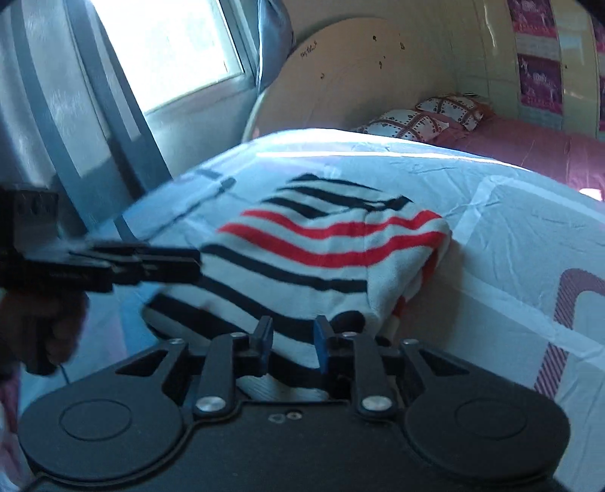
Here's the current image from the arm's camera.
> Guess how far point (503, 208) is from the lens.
30.3 cm
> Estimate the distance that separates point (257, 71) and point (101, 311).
110.8 cm
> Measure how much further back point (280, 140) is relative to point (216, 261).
44.7 cm
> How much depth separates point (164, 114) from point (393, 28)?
27.9 cm
